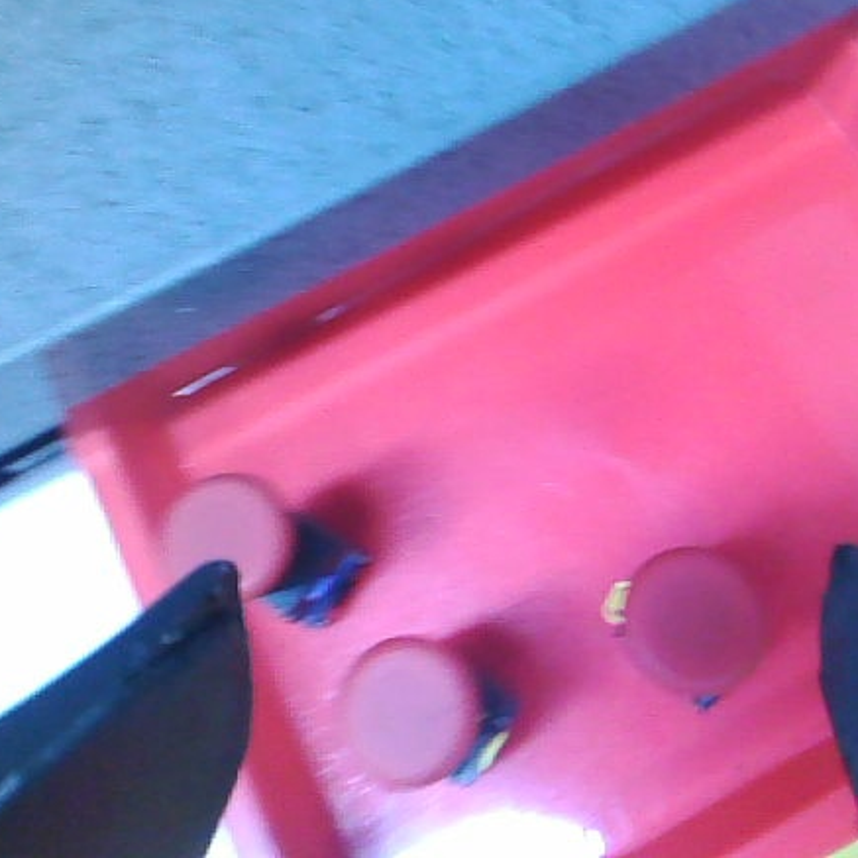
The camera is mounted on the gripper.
Prompt: If I wanted my jaws lined up with the red plastic tray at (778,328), how far would I slide sideways?
Response: Maybe 86 millimetres right.

Prompt: tcp to the red plastic tray along the approach axis, how far
Response: 240 millimetres in the pointing direction.

Prompt: Compute the distance along the gripper's forward axis from the finger tips to the dark red mushroom-head push button at (686,611).
Response: 115 millimetres ahead.

Prompt: Does reaching the dark red mushroom-head push button at (686,611) mean moving the hand left or right?
Response: Hmm, right.

